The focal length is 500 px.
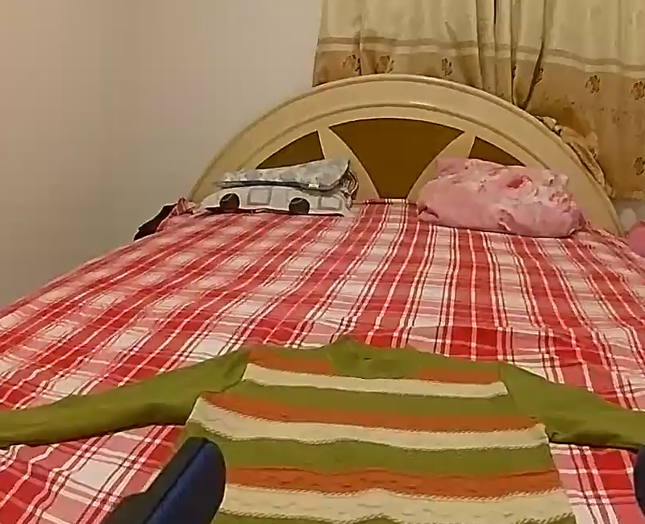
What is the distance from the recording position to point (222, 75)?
2.219m

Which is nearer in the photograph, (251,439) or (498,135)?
(251,439)

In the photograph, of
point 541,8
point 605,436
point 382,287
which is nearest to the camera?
point 605,436

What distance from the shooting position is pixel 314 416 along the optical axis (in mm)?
559

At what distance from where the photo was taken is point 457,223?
5.307ft

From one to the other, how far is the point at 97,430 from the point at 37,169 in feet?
5.872

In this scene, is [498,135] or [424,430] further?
[498,135]

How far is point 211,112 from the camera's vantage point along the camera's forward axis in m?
2.273

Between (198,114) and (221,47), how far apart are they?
13.15 inches

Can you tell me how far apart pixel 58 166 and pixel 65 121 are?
0.207 metres

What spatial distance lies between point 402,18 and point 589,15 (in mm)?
799

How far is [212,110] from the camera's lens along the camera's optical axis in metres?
2.267

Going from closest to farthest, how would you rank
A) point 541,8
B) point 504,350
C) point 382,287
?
point 504,350 < point 382,287 < point 541,8

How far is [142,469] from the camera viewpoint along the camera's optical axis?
0.481 meters

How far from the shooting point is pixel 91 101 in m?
2.175

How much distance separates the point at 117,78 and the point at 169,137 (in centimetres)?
46.3

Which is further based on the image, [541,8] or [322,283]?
[541,8]

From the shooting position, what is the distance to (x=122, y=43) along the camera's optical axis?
2305 mm

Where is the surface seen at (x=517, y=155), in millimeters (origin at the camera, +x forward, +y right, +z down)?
(1897, 775, -445)

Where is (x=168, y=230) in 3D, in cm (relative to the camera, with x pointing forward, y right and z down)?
(164.9, -53.0, -11.0)

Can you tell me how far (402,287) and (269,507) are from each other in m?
0.679

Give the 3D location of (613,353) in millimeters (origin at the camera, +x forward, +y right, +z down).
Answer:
(698, 465, 145)

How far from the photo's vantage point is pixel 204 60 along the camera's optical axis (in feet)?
7.300
